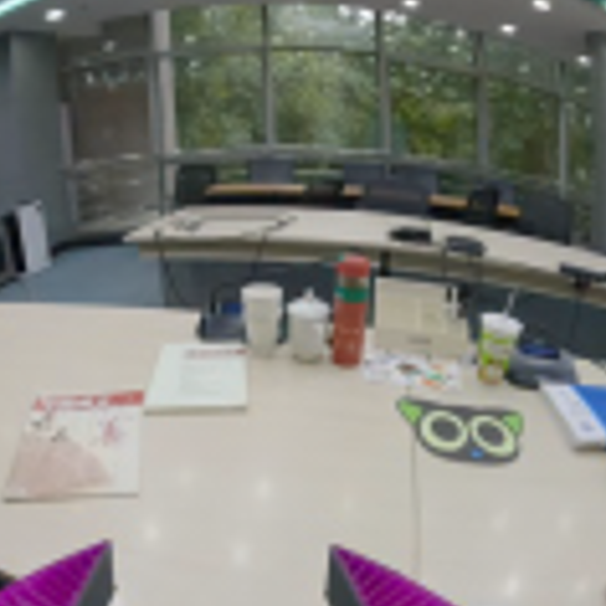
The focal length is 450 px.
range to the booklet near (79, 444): 2.1ft.
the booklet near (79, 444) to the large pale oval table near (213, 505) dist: 0.9ft.
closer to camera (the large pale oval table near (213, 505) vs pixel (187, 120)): The large pale oval table near (213, 505).
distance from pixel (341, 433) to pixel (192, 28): 18.4ft.
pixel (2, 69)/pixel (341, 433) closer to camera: Pixel (341, 433).
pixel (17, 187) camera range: 14.1ft.
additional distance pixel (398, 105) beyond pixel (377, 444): 14.0ft.
